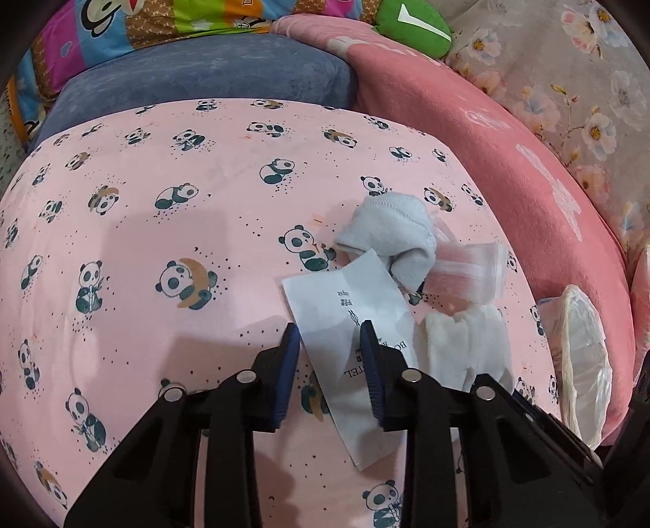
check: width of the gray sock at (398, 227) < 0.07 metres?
Yes

